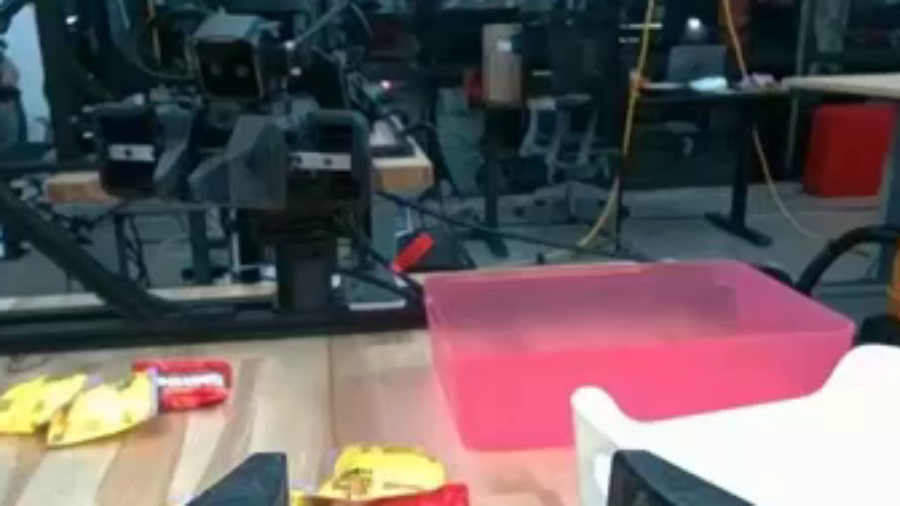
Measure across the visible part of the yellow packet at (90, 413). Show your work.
Real span ≈ 7.6 cm
Endpoints: (49, 426), (157, 394)
Span in the image = sqrt((157 - 49)^2 + (426 - 394)^2) = 113 px
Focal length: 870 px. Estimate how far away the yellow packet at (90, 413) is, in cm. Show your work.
Depth = focal length * real span / span in the image = 870 * 7.6 / 113 = 58.5 cm
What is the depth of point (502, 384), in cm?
52.0
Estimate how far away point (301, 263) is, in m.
0.75
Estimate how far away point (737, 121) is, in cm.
401.4
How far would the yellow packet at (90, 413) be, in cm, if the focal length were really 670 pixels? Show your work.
Depth = focal length * real span / span in the image = 670 * 7.6 / 113 = 45.1 cm
